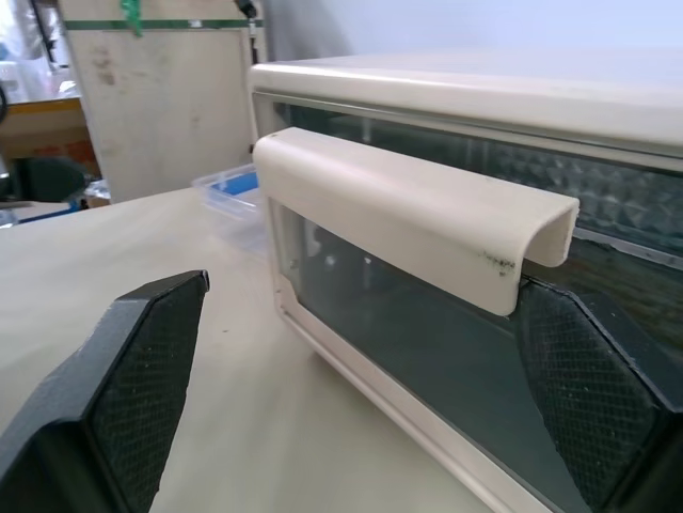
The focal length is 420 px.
Of the surface at x=88, y=74 and the surface at x=453, y=237, the shallower in depth is the surface at x=453, y=237.
Taking depth into account, the surface at x=88, y=74 and the surface at x=431, y=94 are 1.00m apart.
From the lens, the surface at x=115, y=46 is about 0.90m away.
The surface at x=431, y=94 has a depth from the camera of 0.14m.
Seen from the camera, the surface at x=490, y=447 lies further off than the surface at x=625, y=422 by about 0.12m.
Measured from the camera, the surface at x=529, y=190 is 0.11m away.
